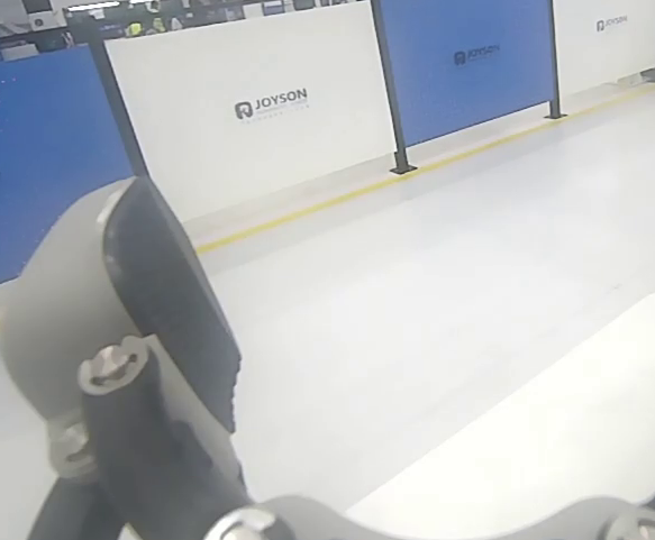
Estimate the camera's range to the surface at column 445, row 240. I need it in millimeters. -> 2575 mm
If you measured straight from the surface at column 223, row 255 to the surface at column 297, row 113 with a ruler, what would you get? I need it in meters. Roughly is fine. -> 0.90 m
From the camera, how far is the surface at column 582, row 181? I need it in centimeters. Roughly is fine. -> 277 cm
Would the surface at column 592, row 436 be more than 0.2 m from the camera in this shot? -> Yes
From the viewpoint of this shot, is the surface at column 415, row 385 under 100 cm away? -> No
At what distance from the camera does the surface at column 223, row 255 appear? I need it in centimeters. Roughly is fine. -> 300 cm
